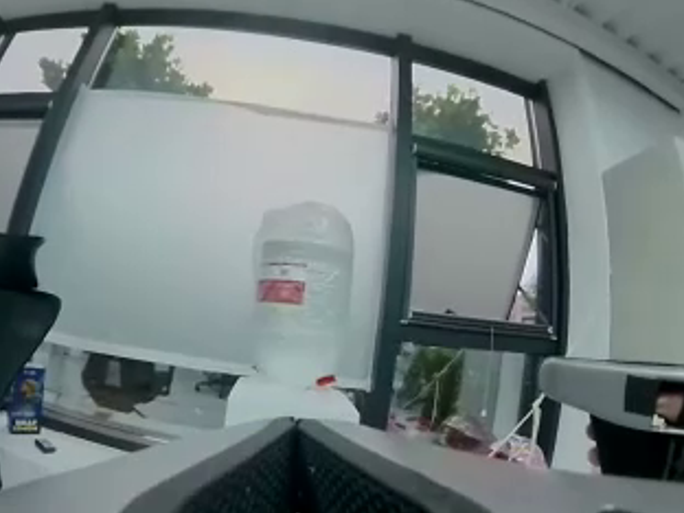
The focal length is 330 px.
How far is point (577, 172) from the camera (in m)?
1.383
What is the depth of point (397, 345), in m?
1.291
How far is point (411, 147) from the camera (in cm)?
145.5
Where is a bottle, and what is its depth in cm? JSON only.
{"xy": [305, 242], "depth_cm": 80.3}
